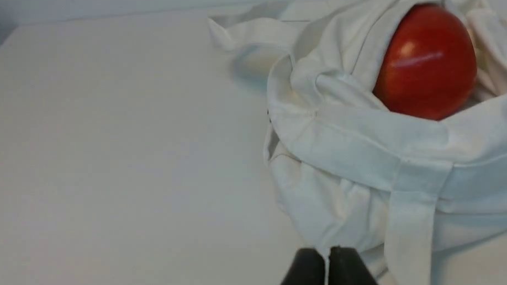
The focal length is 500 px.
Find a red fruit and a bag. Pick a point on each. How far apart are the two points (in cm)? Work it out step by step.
Red fruit: pixel (429, 67), depth ≈ 29.0 cm
Bag: pixel (410, 183), depth ≈ 26.2 cm
Gap across the image ≈ 6.8 cm
Depth gap = 29.0 - 26.2 = 2.8 cm
Total distance = √(gap across the image² + depth gap²) = √(6.8² + 2.8²) = 7.4 cm
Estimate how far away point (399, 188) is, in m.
0.265
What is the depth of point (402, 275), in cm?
25.9
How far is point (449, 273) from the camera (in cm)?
27.0
